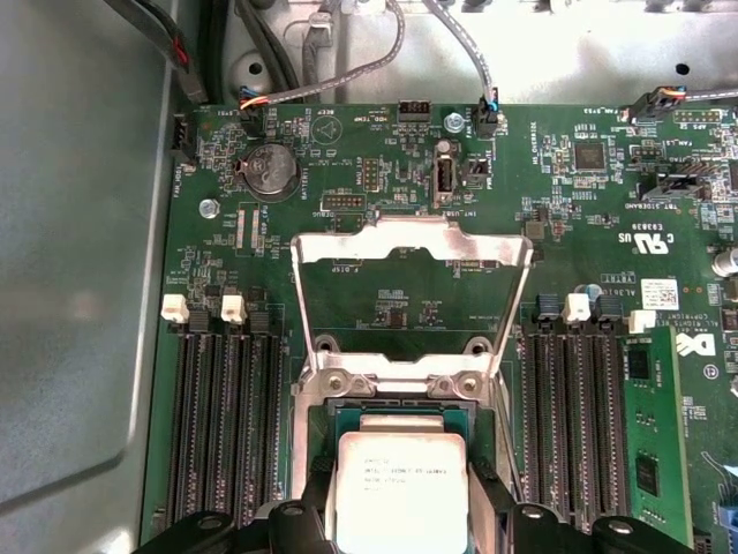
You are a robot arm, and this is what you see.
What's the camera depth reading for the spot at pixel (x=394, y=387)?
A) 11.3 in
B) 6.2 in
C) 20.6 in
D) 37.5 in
B) 6.2 in

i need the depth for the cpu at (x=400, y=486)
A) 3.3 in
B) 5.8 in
B) 5.8 in

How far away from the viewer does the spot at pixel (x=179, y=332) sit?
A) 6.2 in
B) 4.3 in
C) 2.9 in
A) 6.2 in

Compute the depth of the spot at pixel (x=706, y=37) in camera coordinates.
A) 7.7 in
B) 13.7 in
A) 7.7 in

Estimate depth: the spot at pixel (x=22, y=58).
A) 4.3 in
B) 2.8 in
A) 4.3 in

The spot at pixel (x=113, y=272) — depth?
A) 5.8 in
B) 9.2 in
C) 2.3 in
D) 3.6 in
A) 5.8 in

